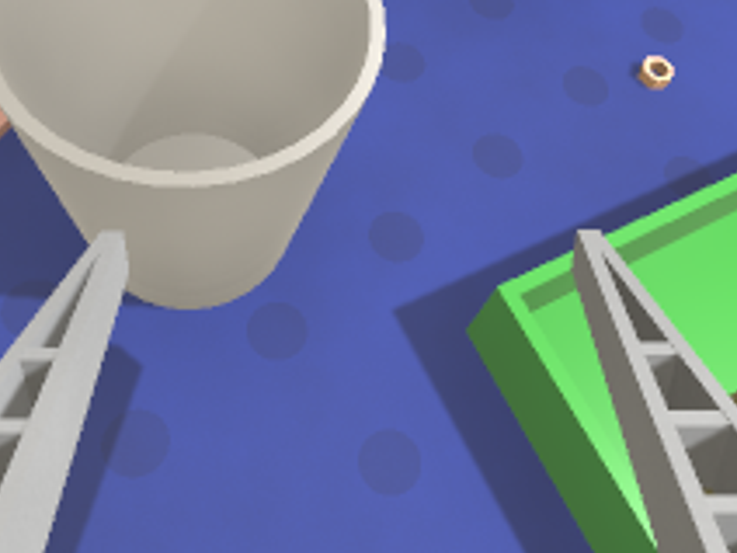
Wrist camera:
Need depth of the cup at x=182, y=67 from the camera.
232 mm.
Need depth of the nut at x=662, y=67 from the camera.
295 mm.
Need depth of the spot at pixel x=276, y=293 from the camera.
246 mm.
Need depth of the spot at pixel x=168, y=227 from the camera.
175 mm.
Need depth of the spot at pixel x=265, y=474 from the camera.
228 mm.
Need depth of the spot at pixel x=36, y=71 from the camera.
189 mm.
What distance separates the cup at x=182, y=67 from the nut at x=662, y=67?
163 mm.
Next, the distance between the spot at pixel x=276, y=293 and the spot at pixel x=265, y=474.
47 mm.
